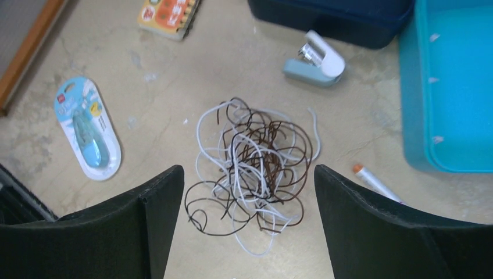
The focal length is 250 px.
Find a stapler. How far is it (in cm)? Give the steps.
Position in the image: (317, 70)
Edge pixels: (304, 81), (330, 46)
Size in the image = √((330 − 304)² + (81 − 46)²) = 44 px
Real size ≈ 4.7 cm
Distance = focal length × real size / size in the image = 250 × 4.7 / 44 = 26.7 cm
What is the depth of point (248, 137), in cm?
32.1
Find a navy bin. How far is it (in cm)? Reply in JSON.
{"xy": [363, 22], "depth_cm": 25.6}
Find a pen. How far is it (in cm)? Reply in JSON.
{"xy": [363, 174], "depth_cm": 27.9}
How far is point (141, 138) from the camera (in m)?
0.354
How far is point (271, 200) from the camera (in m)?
0.309
